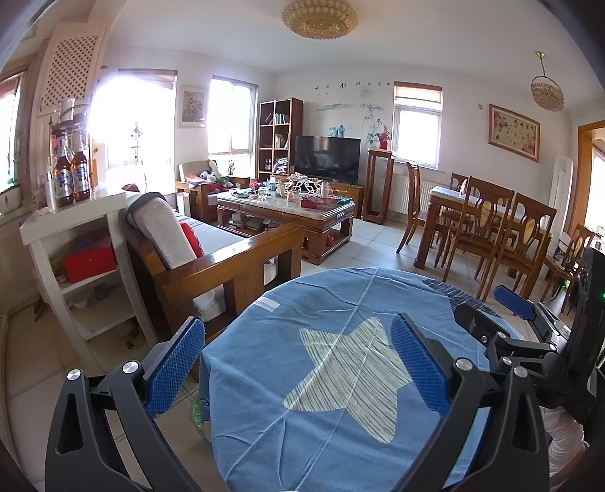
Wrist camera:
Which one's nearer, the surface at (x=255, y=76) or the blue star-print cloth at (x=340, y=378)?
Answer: the blue star-print cloth at (x=340, y=378)
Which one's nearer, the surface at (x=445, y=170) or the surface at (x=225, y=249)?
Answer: the surface at (x=225, y=249)
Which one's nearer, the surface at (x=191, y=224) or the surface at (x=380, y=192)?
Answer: the surface at (x=191, y=224)
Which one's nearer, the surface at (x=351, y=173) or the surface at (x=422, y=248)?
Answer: the surface at (x=422, y=248)
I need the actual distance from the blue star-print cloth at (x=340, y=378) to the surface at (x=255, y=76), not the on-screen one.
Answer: 17.1 feet
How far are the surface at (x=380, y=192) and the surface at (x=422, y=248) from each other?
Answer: 5.5 feet
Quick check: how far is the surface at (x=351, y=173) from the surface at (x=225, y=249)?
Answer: 10.4 feet
